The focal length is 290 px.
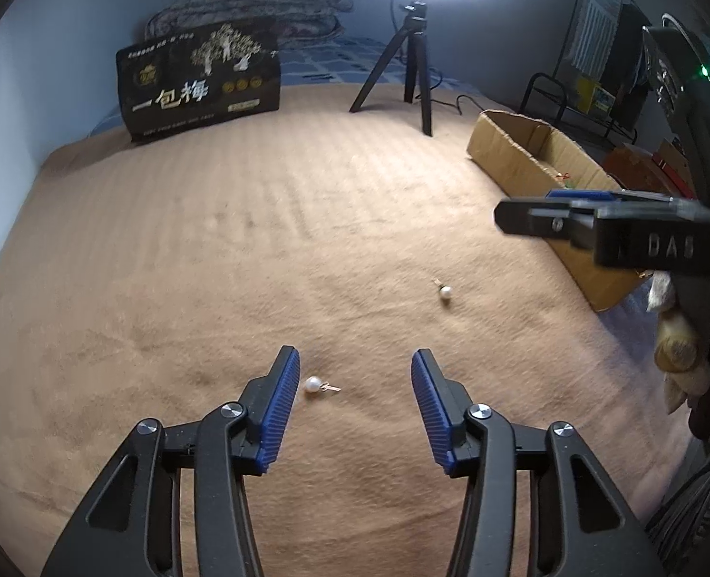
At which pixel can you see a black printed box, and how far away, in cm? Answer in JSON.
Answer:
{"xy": [202, 85], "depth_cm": 28.6}

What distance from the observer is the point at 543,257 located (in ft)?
0.775

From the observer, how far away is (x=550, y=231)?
11.1cm

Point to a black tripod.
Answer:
(416,56)

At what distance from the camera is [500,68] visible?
1.400m

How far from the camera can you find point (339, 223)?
23.1cm

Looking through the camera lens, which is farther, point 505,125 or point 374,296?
point 505,125

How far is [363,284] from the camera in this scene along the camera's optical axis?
7.85 inches

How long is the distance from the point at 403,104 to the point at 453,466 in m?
0.514

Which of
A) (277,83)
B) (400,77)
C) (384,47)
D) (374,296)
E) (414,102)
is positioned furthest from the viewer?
(384,47)

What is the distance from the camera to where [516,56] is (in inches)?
51.66

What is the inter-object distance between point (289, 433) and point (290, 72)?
74.0 centimetres

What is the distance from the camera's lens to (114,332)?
0.155 metres

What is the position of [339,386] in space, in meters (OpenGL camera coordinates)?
(-0.009, -0.055, -0.159)

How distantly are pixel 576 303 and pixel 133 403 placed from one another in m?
0.351

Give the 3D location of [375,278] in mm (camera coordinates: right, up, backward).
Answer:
(15, 7, -203)

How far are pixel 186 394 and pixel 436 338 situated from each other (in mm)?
158

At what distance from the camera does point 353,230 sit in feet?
0.751

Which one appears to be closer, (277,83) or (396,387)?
(396,387)
